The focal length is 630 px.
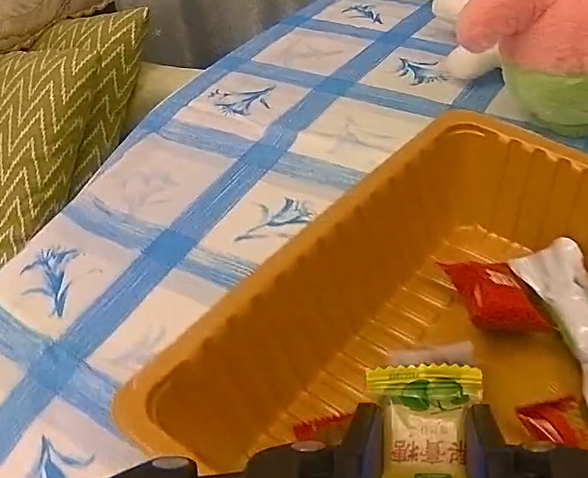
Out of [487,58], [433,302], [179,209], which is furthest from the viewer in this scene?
[487,58]

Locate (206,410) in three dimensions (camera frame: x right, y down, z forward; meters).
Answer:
(-0.041, 0.075, 0.273)

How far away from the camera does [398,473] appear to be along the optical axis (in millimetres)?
141

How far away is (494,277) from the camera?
0.316 metres

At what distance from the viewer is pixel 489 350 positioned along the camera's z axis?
316 millimetres

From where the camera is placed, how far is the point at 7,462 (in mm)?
302

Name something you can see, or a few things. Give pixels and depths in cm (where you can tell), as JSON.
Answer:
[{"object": "yellow-green candy", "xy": [425, 449], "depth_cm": 14.2}, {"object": "orange tray", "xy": [308, 270], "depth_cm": 30.3}, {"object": "red sweet", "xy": [317, 428]}]

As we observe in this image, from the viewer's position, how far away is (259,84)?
0.557 m

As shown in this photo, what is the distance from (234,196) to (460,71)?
0.225 meters

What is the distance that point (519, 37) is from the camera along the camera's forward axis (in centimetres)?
40.9

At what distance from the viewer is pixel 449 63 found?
1.695 ft

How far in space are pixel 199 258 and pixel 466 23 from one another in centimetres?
23.5

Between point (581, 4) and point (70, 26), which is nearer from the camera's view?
point (581, 4)

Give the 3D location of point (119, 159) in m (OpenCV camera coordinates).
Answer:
(-0.143, -0.064, 0.497)

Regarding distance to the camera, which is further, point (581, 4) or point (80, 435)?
point (581, 4)

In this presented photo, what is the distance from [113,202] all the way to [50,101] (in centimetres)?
47.9

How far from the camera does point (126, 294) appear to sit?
384mm

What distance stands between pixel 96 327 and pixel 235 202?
5.13 inches
